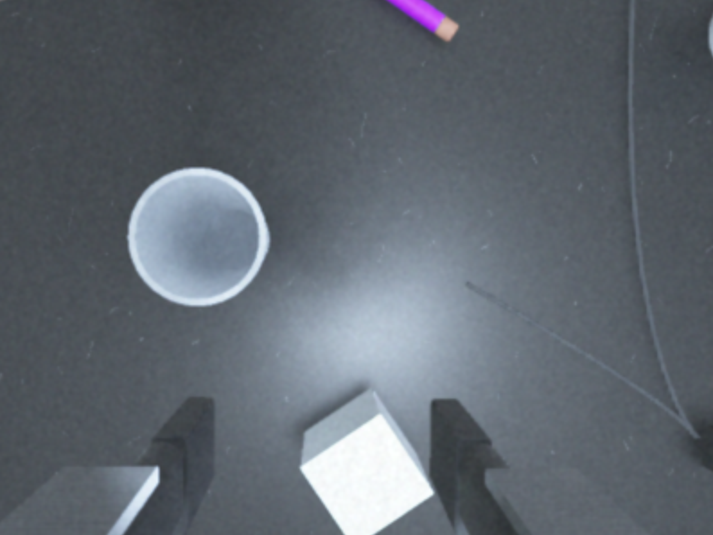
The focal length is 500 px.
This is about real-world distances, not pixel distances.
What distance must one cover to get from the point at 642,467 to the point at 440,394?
0.504 feet

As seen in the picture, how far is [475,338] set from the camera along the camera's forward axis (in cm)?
36.0

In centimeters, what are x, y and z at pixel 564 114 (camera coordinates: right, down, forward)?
(14.5, -10.8, 35.7)

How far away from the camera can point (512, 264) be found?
14.14 inches

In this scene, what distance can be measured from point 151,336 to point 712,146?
16.43 inches

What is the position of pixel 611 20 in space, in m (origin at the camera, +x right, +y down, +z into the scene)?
(0.178, -0.173, 0.356)

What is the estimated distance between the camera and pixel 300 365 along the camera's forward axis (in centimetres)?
35.2

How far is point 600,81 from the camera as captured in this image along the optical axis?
1.172 feet

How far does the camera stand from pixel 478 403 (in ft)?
1.187

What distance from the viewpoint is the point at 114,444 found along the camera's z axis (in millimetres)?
346

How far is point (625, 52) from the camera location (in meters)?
0.358

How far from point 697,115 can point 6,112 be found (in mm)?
484

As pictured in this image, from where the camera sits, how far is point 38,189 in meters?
0.335
